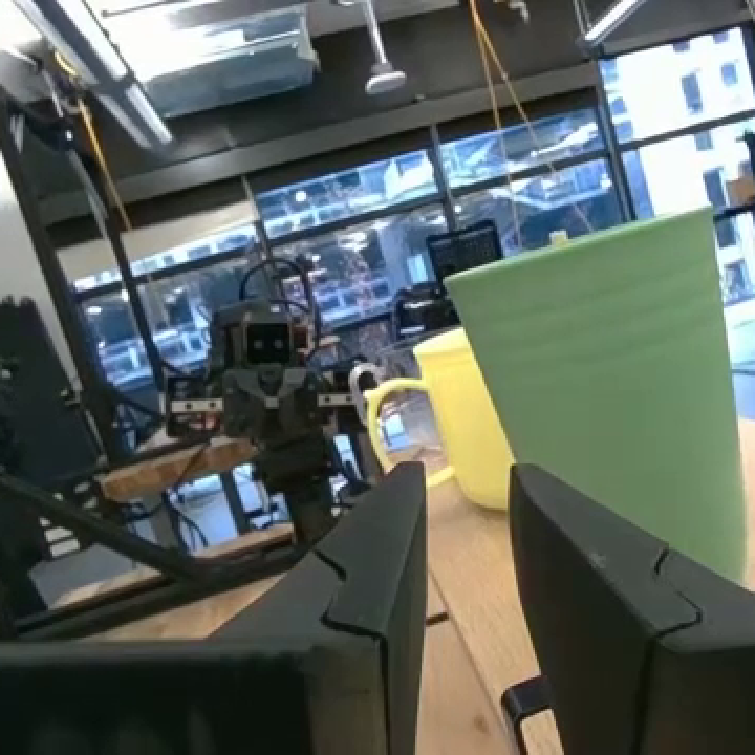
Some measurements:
> How long is a straight line from the fingertips to the green cup at (623, 389)?
A. 3.7 inches
B. 2.0 inches
A
